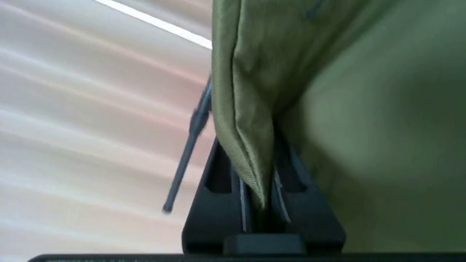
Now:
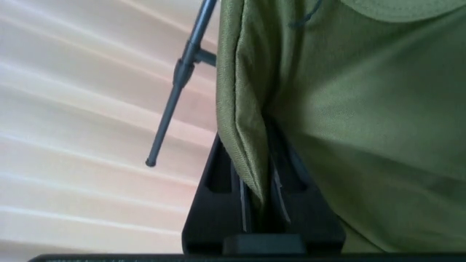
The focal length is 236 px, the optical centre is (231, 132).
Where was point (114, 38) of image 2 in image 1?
[134, 89]
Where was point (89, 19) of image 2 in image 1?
[113, 74]
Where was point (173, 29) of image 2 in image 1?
[187, 78]
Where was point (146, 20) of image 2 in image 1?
[163, 72]
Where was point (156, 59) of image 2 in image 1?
[171, 105]
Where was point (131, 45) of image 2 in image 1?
[149, 94]
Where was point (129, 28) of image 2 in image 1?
[148, 80]
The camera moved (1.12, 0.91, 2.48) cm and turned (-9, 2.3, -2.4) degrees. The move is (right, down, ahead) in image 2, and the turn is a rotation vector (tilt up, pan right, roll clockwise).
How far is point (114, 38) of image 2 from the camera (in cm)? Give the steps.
In image 1: (134, 89)
Lens distortion: small
Corrected for the turn = (134, 89) rotated by (9, -2.3, 2.4) degrees = (121, 43)
Parallax in x = 121 - 114 = 7 px, too small to triangulate
Depth ≈ 68.2 cm
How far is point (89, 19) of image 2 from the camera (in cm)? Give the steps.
In image 1: (113, 74)
Lens distortion: small
Corrected for the turn = (113, 74) rotated by (9, -2.3, 2.4) degrees = (97, 25)
Parallax in x = 97 - 89 = 8 px, too small to triangulate
Depth ≈ 64.5 cm
